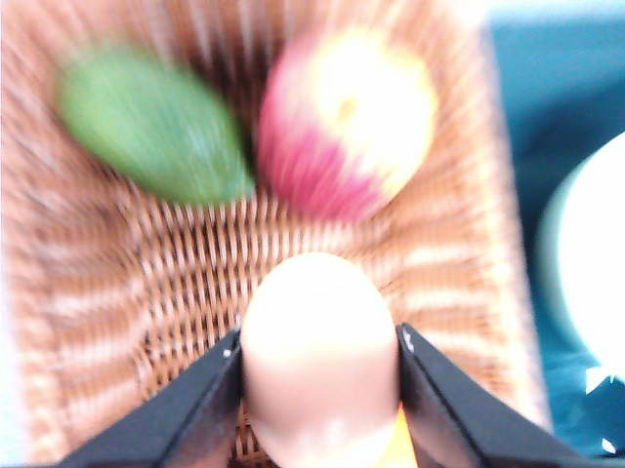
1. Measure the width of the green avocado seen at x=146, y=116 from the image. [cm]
approx. 4.9 cm
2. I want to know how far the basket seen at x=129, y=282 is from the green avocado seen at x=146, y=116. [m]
approx. 0.082 m
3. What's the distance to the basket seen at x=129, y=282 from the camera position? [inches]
approx. 8.2 in
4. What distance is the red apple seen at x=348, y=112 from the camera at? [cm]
approx. 16.7 cm
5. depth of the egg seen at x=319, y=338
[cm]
approx. 10.6 cm
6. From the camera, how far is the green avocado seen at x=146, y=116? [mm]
approx. 169 mm
